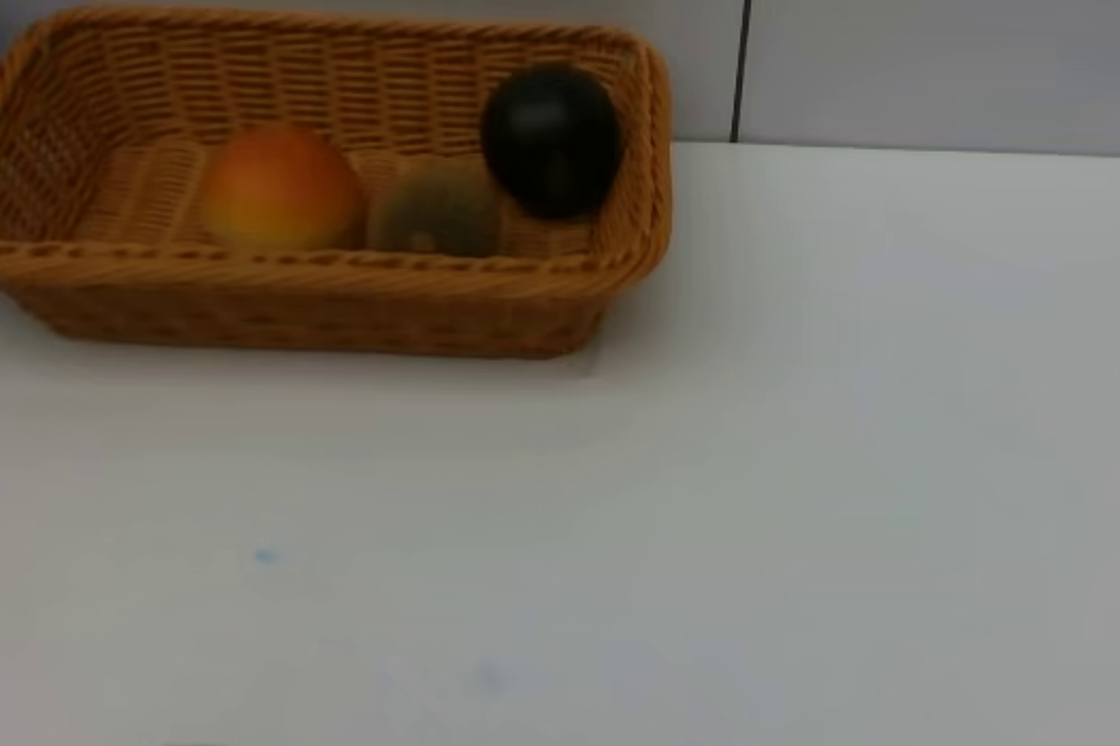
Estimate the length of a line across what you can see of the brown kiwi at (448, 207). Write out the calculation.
True size ≈ 4.7 cm
Edges: (374, 202), (497, 211)
Size in pixels = √((497 − 374)² + (211 − 202)²) = 123 px
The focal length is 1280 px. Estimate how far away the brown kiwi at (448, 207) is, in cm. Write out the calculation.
Distance from the camera = focal length × true size ÷ size in pixels = 1280 × 4.7 ÷ 123 = 48.9 cm
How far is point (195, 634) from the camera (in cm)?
41.8
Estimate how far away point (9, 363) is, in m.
0.502
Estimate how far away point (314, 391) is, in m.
0.496
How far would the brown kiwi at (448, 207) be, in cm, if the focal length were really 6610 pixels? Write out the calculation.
Distance from the camera = focal length × true size ÷ size in pixels = 6610 × 4.7 ÷ 123 = 252.6 cm
